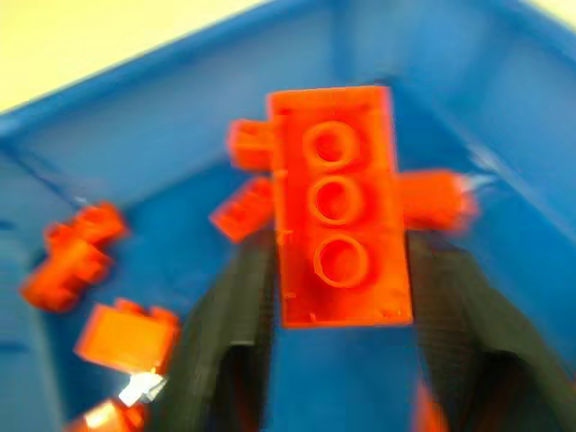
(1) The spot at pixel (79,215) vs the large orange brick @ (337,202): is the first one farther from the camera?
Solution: Yes.
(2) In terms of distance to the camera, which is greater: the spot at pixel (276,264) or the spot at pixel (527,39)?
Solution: The spot at pixel (527,39).
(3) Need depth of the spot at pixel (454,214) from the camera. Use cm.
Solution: Approximately 13.6 centimetres.
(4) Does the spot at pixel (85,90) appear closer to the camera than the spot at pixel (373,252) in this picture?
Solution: No.
